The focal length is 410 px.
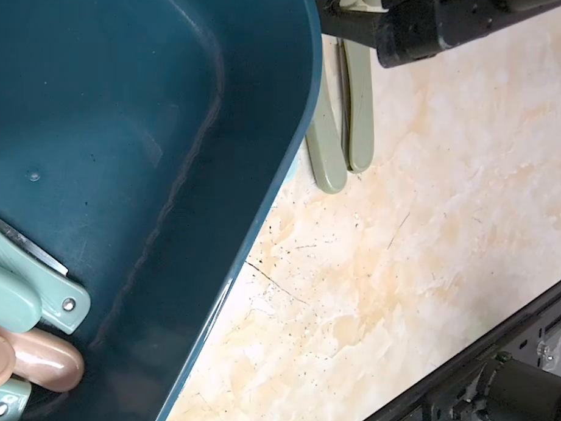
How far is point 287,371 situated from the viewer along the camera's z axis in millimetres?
298

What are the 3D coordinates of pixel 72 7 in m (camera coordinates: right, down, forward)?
(-0.093, -0.086, 0.173)

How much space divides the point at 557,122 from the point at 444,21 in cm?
40.4

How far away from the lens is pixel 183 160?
21.8 centimetres

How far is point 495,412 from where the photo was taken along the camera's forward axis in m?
0.446

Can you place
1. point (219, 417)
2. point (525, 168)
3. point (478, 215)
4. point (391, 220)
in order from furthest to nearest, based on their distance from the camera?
point (525, 168) → point (478, 215) → point (391, 220) → point (219, 417)

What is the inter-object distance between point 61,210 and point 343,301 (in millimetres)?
222

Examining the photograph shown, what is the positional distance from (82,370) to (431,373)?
1.132 feet

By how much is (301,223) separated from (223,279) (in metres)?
0.129

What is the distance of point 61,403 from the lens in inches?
6.95

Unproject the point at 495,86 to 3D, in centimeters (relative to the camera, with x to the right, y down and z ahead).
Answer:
(17.9, -10.0, 42.6)

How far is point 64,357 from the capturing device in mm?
175

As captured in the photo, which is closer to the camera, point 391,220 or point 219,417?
point 219,417

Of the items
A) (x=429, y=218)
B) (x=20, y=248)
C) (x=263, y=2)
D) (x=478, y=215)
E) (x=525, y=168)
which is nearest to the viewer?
(x=20, y=248)

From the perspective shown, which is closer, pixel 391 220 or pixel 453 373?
pixel 391 220

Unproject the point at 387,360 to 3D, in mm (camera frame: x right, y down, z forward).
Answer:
(86, 121, 374)

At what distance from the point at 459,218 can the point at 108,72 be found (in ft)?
1.108

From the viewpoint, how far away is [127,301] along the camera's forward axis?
7.85 inches

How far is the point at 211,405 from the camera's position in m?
0.256

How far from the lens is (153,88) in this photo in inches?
7.98

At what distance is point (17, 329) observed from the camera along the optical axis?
15.3cm

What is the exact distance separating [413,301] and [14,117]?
0.341 meters

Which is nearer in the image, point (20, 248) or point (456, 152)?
point (20, 248)
